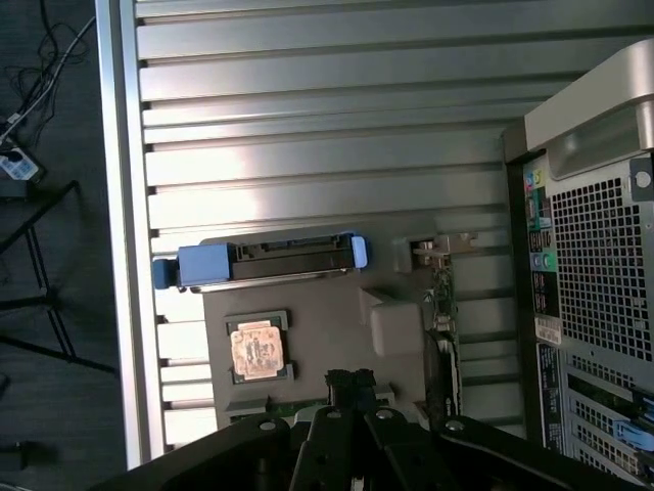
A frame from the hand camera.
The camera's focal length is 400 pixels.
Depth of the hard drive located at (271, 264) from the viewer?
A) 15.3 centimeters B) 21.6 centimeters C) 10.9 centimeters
B
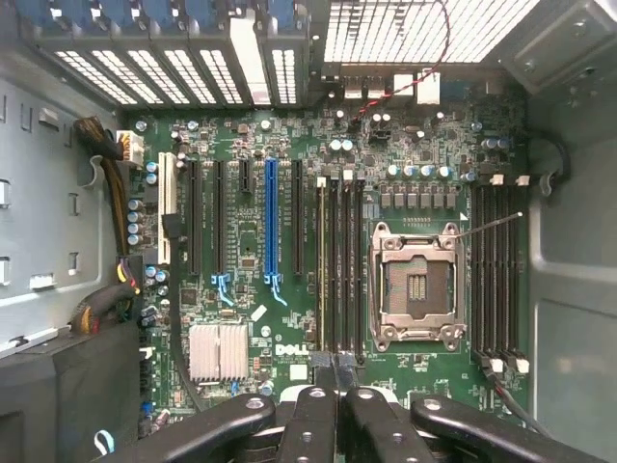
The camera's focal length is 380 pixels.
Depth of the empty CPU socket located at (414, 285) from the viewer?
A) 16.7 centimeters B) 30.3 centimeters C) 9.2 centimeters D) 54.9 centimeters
B
